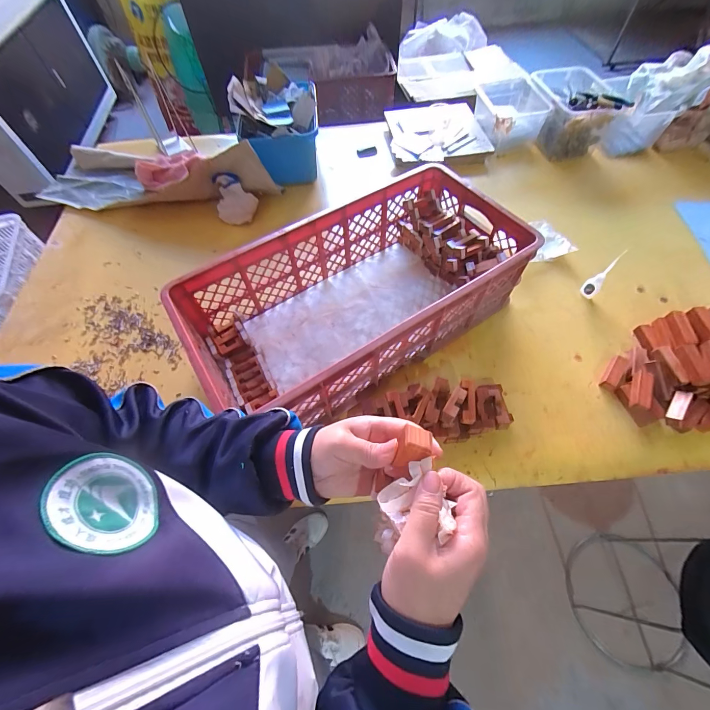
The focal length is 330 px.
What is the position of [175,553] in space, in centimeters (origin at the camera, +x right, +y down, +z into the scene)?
(-11.0, 12.1, 20.0)

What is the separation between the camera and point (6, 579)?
0.466 ft

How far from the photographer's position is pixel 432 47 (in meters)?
1.80

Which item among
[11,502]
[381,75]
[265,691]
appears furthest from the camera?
[381,75]

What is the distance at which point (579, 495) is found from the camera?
1.13 m

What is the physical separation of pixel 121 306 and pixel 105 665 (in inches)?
31.55

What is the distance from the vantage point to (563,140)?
941 mm

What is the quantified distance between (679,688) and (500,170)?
1.53 metres

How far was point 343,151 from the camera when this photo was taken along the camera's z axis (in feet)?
3.37

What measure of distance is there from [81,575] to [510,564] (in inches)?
49.14

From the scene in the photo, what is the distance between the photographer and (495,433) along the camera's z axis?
24.08 inches

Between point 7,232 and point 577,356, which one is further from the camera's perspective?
point 7,232

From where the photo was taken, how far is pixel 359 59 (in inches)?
54.06

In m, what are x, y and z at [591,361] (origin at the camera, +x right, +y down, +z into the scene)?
(0.485, 0.014, 0.671)

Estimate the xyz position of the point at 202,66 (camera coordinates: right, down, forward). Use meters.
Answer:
(-0.690, -1.302, 1.480)

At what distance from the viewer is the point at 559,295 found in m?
0.76

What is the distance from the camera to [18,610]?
13.8 cm

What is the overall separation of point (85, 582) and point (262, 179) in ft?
3.01

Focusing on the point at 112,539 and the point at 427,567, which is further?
the point at 427,567

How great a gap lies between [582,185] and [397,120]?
60.1 centimetres

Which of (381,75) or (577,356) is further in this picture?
(381,75)

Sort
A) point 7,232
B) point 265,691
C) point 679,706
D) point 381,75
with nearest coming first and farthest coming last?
point 265,691, point 679,706, point 7,232, point 381,75

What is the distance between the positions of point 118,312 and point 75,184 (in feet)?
1.81
